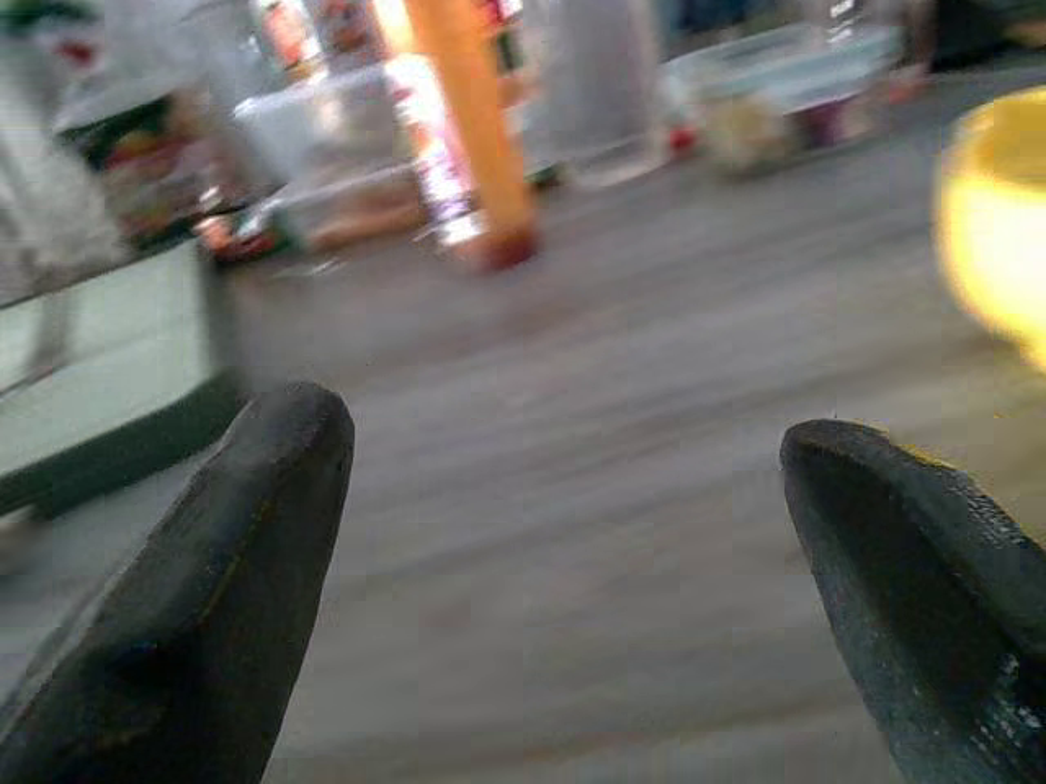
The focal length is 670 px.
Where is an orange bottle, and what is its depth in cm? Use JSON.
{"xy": [442, 57], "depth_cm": 31.7}
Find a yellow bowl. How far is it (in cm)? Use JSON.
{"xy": [1007, 268], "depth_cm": 15.5}
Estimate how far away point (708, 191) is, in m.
0.39
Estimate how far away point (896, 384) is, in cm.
19.8
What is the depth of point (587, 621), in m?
0.15
